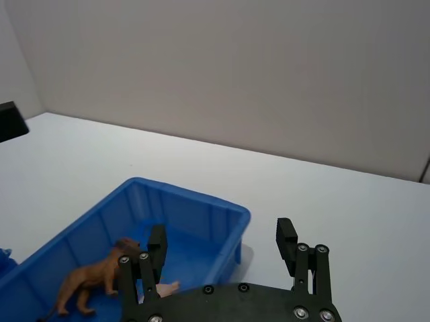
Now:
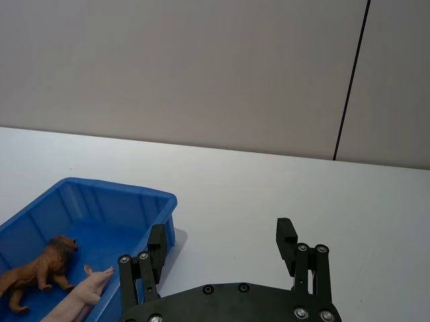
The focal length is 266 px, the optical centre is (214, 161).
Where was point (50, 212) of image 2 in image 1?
[117, 212]
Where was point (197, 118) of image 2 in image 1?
[264, 122]
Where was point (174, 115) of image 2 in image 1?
[239, 117]
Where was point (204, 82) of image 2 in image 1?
[277, 84]
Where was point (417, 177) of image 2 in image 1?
out of view
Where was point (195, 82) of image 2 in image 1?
[267, 84]
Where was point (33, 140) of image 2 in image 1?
[97, 132]
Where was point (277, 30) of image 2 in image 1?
[374, 29]
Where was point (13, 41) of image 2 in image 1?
[89, 35]
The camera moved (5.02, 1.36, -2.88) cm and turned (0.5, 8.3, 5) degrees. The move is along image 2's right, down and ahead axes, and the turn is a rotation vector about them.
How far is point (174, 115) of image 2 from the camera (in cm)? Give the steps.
Match in image 1: (239, 117)
Lens distortion: small
With the camera's turn undone = (239, 117) rotated by (-0.5, -8.3, -5) degrees = (197, 119)
Disparity in x = 197 - 174 = 23 px
Pixels from centre = 197 - 214 = -17 px
Depth = (focal length · move right - pixels from centre · move ahead) / disparity = (266 · 5.02 - (-17) · (-2.88)) / 23 = (1335.32 - 48.96) / 23 = 1286.36 / 23 = 55.9 cm
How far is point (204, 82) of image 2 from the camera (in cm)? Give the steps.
Match in image 1: (277, 84)
Lens distortion: small
With the camera's turn undone = (277, 84) rotated by (-0.5, -8.3, -5) degrees = (231, 85)
Disparity in x = 231 - 204 = 27 px
Pixels from centre = 231 - 214 = 17 px
Depth = (focal length · move right - pixels from centre · move ahead) / disparity = (266 · 5.02 - 17 · (-2.88)) / 27 = (1335.32 - (-48.96)) / 27 = 1384.28 / 27 = 51.3 cm
